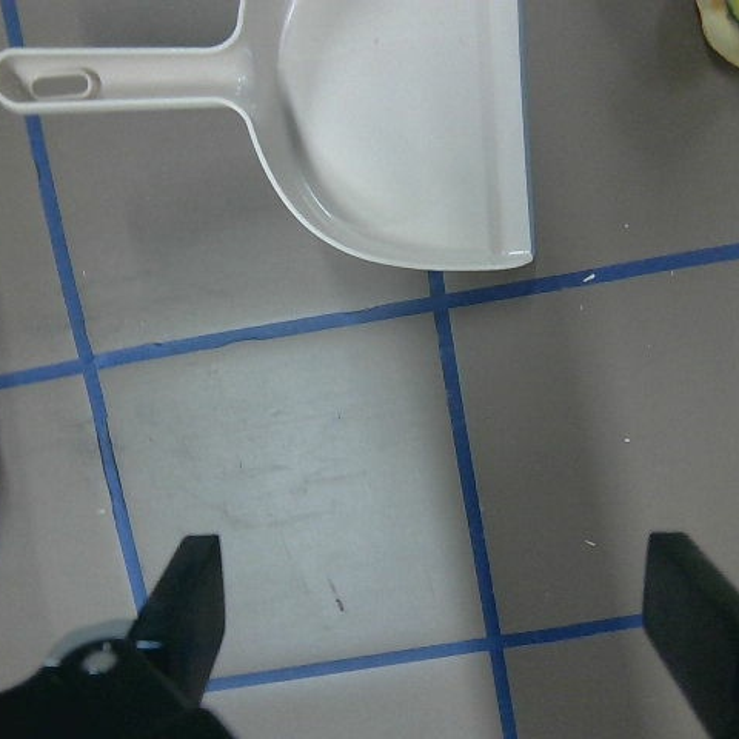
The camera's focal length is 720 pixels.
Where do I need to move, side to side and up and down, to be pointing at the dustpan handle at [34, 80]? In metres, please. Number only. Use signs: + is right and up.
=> (-0.201, 0.141)
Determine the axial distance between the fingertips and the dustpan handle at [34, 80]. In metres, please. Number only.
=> 0.249
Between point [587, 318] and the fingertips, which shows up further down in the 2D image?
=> the fingertips
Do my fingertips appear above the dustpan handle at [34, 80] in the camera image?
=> no
